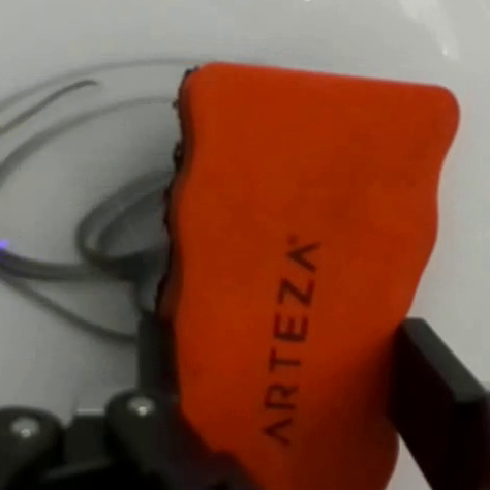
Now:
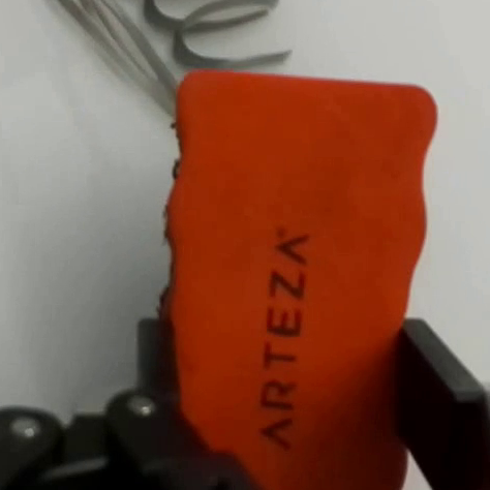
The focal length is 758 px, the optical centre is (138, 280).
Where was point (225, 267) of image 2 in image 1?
moved
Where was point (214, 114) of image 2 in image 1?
moved
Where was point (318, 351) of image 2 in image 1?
moved
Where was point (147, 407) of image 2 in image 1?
on the gripper
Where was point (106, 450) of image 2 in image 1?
on the gripper
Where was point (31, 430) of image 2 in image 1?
on the gripper
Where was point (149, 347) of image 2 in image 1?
on the gripper
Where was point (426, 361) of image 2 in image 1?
on the gripper
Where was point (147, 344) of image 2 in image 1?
on the gripper
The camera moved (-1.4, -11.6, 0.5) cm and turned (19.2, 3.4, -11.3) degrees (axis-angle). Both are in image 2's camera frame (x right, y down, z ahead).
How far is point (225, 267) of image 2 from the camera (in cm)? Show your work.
Match in image 1: it moved, so can't triangulate
Depth ≈ 15.1 cm
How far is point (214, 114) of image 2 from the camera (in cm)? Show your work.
Match in image 1: it moved, so can't triangulate
Depth ≈ 14.8 cm
